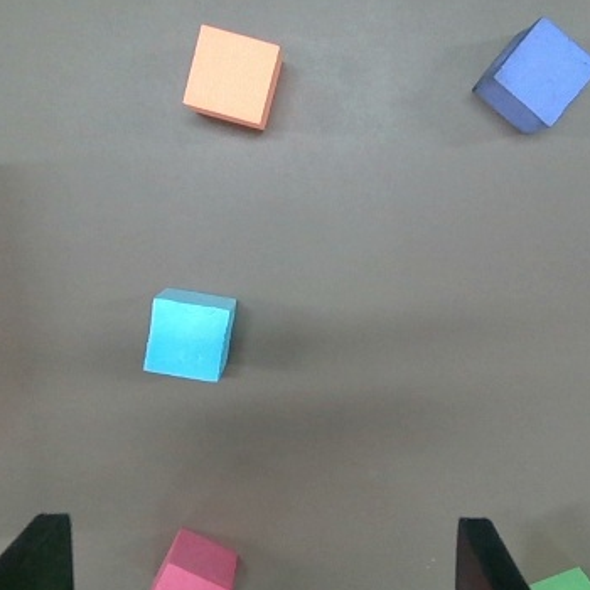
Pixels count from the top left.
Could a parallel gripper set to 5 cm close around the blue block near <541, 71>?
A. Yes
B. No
B. No

